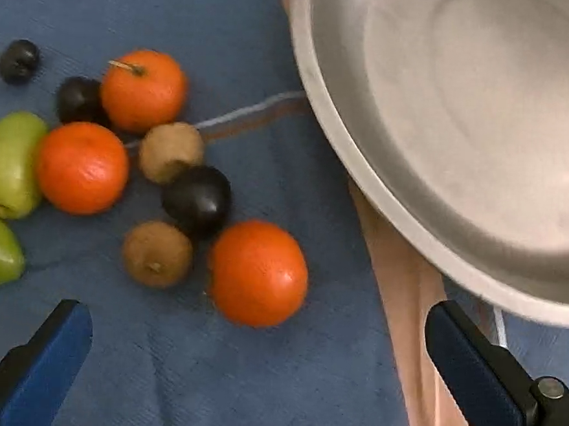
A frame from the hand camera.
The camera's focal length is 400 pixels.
Q1. Let's figure out how wide the brown fruit at (155, 252) is.
A1. 2.6 cm

Q2. The round stainless-steel dish at (496, 77) from the brown fruit at (155, 252), distance?
A2. 16.2 cm

Q3. Depth estimate for the brown fruit at (155, 252), please.
A3. 13.4 cm

